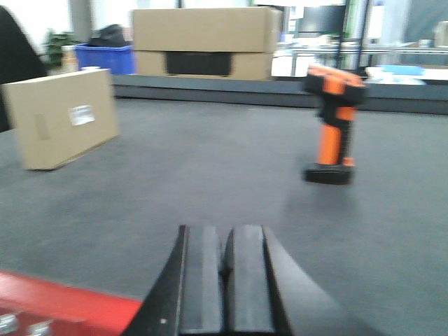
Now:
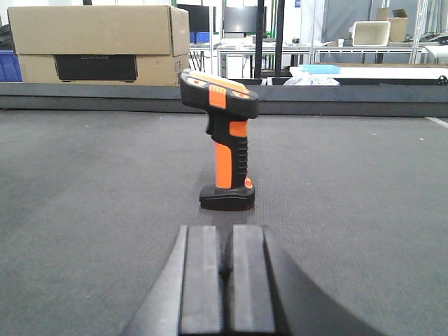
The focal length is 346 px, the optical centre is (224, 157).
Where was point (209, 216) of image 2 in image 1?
[311, 186]
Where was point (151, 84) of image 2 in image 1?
[243, 79]
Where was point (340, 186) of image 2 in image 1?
[431, 172]
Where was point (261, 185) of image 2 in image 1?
[355, 166]
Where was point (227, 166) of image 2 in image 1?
[330, 145]
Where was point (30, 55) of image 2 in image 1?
[145, 51]
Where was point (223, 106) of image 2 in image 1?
[336, 93]
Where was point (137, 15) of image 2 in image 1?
[237, 17]
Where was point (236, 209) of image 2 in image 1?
[335, 183]
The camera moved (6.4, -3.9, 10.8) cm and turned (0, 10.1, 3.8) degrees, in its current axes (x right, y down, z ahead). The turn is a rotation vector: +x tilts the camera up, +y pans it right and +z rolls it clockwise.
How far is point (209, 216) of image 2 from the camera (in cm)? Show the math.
Match in image 1: (311, 186)
Lens distortion: small
Without the rotation = (311, 186) rotated by (0, -10.1, -3.8) degrees = (250, 182)
Parallax in x = 250 - 209 = 41 px
Pixels from centre = 250 - 224 = 26 px
Depth = (focal length × move right - pixels from centre × move ahead) / parallax = (346 × 6.4 - 26 × 10.8) / 41 = (2214.4 - 280.8) / 41 = 1933.6 / 41 = 47.2 cm
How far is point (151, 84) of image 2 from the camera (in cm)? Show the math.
Match in image 1: (243, 79)
Lens distortion: small
Without the rotation = (243, 79) rotated by (0, -10.1, -3.8) degrees = (177, 79)
Parallax in x = 177 - 151 = 26 px
Pixels from centre = 177 - 224 = -47 px
Depth = (focal length × move right - pixels from centre × move ahead) / parallax = (346 × 6.4 - (-47) × 10.8) / 26 = (2214.4 - (-507.6)) / 26 = 2722 / 26 = 104.7 cm
